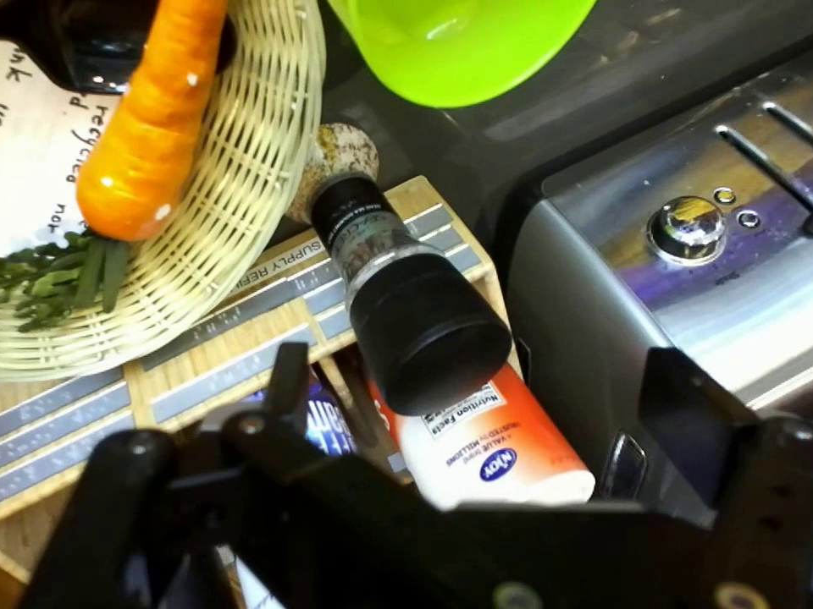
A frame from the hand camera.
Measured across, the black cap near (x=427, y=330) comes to 2in.
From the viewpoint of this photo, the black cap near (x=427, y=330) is 9in away.
